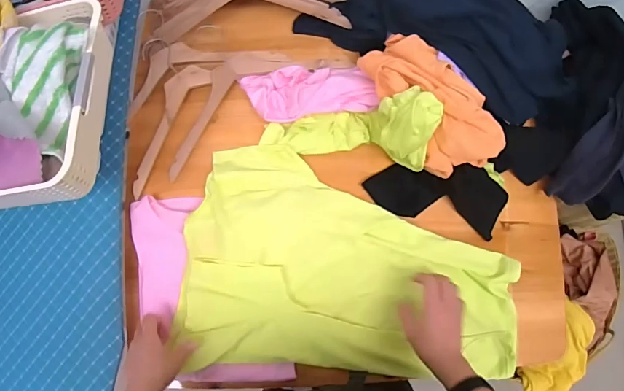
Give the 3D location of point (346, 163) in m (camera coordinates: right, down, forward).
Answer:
(0.057, -0.054, 0.743)

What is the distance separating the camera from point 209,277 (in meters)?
0.655

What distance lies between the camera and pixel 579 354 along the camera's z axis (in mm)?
888

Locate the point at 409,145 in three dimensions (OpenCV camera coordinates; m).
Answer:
(0.147, -0.078, 0.670)

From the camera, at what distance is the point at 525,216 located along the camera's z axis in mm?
758

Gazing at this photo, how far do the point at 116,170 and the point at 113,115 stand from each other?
100 millimetres

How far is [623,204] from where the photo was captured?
704 mm

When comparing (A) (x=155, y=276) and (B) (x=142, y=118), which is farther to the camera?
(B) (x=142, y=118)

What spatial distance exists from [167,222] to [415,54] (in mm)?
476

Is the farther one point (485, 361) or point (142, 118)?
point (142, 118)

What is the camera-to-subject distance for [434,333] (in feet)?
1.864

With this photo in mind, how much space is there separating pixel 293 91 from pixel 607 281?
826 millimetres

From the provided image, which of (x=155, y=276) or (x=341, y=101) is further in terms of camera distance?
(x=341, y=101)

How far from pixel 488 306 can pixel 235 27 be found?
0.687 meters

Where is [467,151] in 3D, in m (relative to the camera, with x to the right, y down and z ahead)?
(0.250, -0.077, 0.696)

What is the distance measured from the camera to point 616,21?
741 millimetres

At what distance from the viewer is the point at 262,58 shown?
789 mm

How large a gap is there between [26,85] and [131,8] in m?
0.406

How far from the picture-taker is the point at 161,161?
29.16 inches

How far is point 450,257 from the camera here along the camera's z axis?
71.4 centimetres

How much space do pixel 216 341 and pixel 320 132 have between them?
37.4cm
